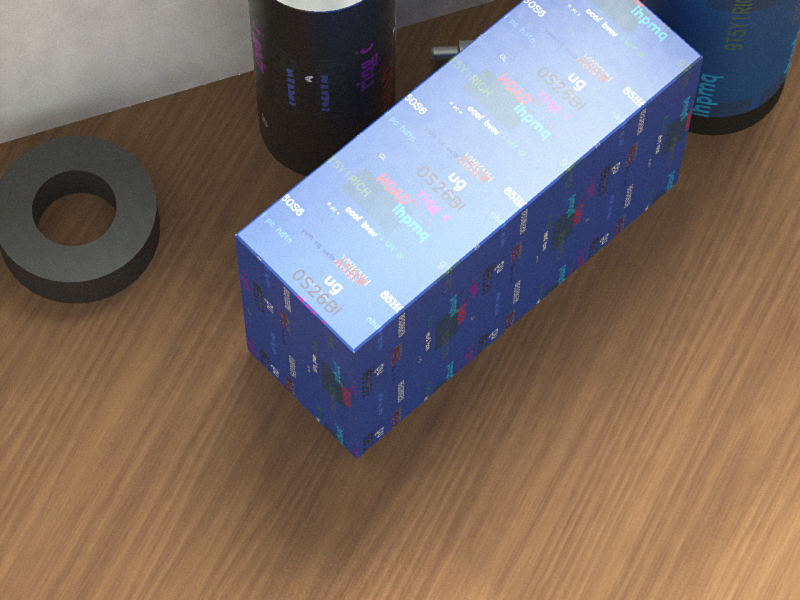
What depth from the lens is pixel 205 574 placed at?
1010 mm

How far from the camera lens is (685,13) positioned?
101.5 cm

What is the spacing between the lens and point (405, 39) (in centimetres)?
110.5

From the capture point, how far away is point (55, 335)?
1050 millimetres

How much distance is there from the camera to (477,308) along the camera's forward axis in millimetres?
1005

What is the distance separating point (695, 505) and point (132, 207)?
238mm

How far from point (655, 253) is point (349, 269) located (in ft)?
0.529

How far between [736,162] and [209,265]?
20.8cm

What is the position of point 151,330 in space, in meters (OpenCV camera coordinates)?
(-0.094, 0.012, 1.051)

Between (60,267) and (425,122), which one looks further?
(60,267)

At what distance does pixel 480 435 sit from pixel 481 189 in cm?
11.2

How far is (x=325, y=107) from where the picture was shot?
3.351 feet

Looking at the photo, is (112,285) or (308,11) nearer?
(308,11)

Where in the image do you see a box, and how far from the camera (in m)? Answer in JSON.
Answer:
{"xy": [464, 208], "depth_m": 0.963}

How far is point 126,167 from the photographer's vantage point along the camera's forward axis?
3.473ft

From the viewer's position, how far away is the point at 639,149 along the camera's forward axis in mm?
1011

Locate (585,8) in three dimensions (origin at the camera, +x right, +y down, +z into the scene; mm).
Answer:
(66, -104, 996)
